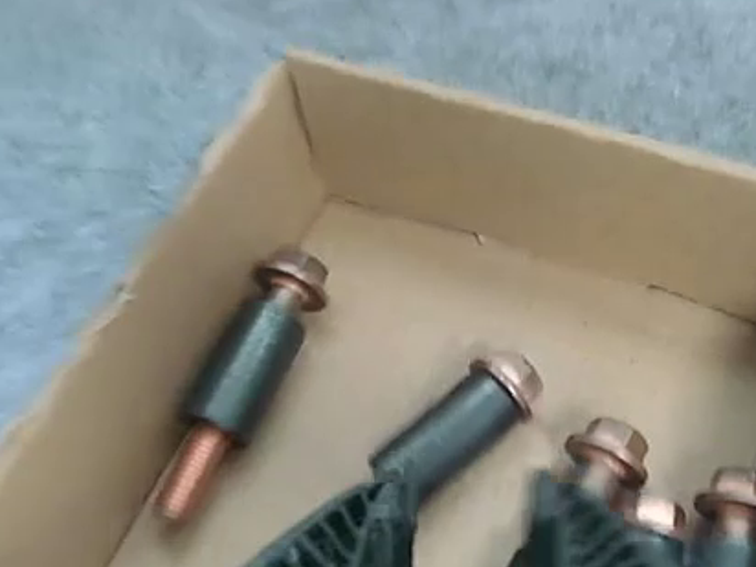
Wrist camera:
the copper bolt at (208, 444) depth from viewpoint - 20 cm
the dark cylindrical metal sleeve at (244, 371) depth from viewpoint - 20 cm
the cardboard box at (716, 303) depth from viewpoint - 22 cm
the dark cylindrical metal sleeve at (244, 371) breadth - 2 cm
